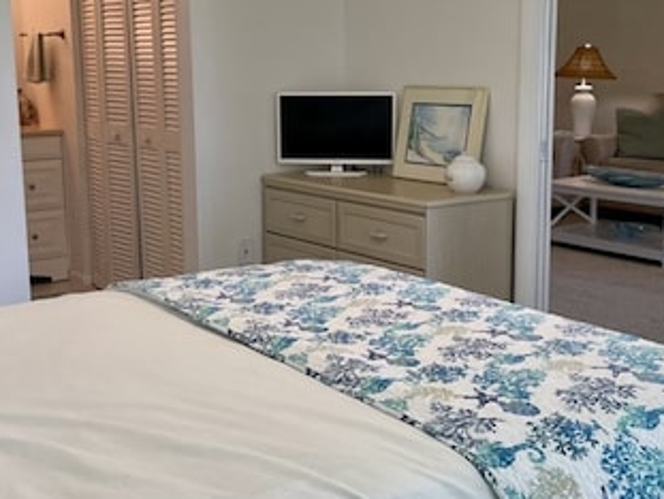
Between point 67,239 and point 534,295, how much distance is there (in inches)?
111

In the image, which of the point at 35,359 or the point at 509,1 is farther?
the point at 509,1

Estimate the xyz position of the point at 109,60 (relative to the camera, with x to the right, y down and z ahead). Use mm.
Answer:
(-1149, -977, 5072)

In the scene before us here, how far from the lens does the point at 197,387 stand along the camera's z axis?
1.78 meters

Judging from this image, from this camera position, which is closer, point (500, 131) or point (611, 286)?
point (500, 131)

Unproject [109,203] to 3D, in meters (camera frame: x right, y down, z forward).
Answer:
(-1.18, -0.24, 5.23)

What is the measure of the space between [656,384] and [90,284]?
4.21m

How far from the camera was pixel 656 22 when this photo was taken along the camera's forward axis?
730 centimetres

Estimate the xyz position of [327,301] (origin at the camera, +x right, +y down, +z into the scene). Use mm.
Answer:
(-11, 120, 2302)

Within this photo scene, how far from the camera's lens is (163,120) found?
4.69m

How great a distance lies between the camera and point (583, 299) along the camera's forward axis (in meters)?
5.05

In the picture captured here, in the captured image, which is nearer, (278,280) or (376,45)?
(278,280)

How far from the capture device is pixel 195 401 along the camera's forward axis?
170cm

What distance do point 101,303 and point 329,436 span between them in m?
1.05

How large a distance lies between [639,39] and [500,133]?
399cm

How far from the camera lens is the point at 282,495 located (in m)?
1.35

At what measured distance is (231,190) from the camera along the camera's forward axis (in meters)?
4.49

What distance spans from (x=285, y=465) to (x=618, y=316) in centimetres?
360

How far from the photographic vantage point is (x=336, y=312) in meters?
2.21

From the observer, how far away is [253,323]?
2.14 metres

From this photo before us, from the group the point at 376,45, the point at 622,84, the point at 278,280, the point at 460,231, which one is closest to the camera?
the point at 278,280

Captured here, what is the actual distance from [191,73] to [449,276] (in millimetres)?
1461

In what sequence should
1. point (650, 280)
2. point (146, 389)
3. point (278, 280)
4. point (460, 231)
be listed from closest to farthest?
point (146, 389), point (278, 280), point (460, 231), point (650, 280)
